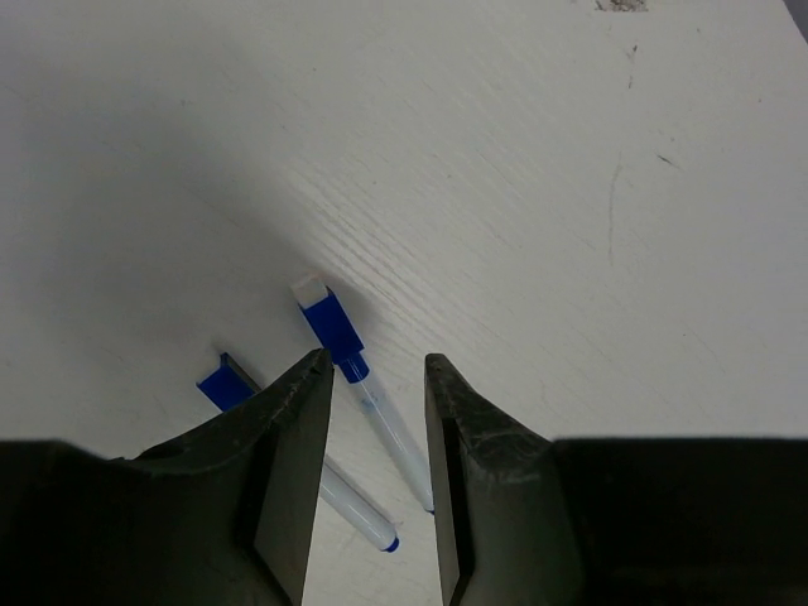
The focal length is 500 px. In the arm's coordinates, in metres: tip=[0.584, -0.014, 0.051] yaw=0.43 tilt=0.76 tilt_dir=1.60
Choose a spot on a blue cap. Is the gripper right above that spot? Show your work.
Blue cap: at (326, 316)
Where the gripper would land: (357, 345)
Gap right in the picture: about -0.010 m
Gap up in the picture: about 0.011 m
Picture right, in the arm's axes = (cos(yaw), sin(yaw)) = (cos(0.43), sin(0.43)) = (0.909, 0.417)
Picture up, in the arm's axes = (-sin(yaw), cos(yaw)) = (-0.417, 0.909)
Move = gap right * picture right + gap up * picture up = -0.010 * (0.909, 0.417) + 0.011 * (-0.417, 0.909) = (-0.014, 0.006) m
Goal = tip + move = (0.584, -0.014) + (-0.014, 0.006) = (0.570, -0.008) m
Length of the move = sqrt((-0.014)^2 + 0.006^2) = 0.015 m
Lined up (within 0.02 m)? 0.015 < 0.02, so yes
